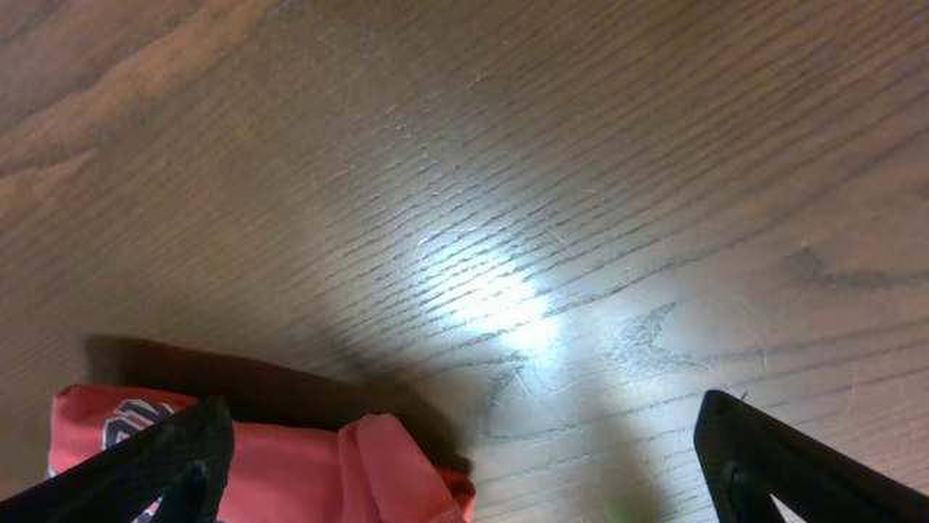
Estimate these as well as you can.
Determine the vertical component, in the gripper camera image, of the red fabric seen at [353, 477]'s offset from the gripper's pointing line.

On the wrist cam picture, the red fabric seen at [353, 477] is away from where the fingers aim, vertically, by 0.112m down.

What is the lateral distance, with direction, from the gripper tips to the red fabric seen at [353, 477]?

Measured sideways from the fingers, the position of the red fabric seen at [353, 477] is 0.050m left.

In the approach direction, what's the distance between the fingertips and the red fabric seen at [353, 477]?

The gripper's remaining advance to be level with the red fabric seen at [353, 477] is 0.084m.

